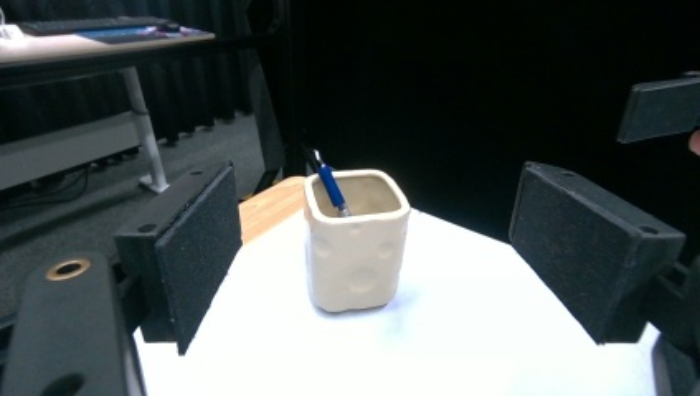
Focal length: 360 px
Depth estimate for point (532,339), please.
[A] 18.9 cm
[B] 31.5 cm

[B] 31.5 cm

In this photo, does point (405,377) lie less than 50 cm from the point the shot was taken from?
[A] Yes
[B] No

[A] Yes

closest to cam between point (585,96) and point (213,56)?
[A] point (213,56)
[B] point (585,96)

[B] point (585,96)

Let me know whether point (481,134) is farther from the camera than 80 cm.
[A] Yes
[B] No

[A] Yes

